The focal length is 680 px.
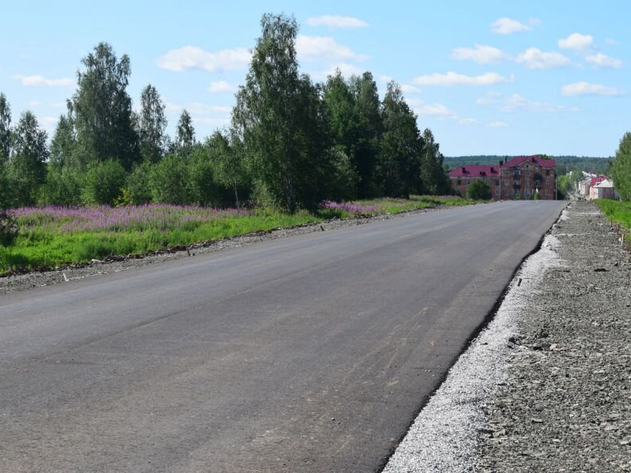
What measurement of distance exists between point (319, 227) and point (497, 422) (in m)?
25.2

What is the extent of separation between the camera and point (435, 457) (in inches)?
175

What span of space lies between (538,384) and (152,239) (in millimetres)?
17769

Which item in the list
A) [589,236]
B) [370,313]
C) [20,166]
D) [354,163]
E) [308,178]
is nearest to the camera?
[370,313]

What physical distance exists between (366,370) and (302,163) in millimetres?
34099

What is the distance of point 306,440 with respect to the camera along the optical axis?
470 cm

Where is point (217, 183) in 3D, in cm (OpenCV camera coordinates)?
(-650, -351, 4474)

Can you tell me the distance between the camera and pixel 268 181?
40063mm

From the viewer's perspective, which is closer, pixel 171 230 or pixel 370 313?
pixel 370 313

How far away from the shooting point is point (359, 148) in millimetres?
71062

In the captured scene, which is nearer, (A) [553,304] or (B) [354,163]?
(A) [553,304]

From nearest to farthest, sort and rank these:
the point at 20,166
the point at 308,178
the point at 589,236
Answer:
the point at 589,236 < the point at 308,178 < the point at 20,166

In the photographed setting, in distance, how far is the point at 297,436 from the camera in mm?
4776

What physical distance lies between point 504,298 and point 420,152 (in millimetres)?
66375

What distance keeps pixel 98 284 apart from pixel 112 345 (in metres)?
5.67

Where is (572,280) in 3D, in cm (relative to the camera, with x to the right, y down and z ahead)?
(498, 86, 1318)

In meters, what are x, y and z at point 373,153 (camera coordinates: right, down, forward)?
(6.13, -8.83, 71.96)

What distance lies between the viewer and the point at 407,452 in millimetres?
4535

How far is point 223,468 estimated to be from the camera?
4.19m

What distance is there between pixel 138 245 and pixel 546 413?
17081 mm

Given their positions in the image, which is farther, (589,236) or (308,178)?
(308,178)

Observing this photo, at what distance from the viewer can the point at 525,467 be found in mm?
4255

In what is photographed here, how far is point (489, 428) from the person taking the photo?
5.00 meters
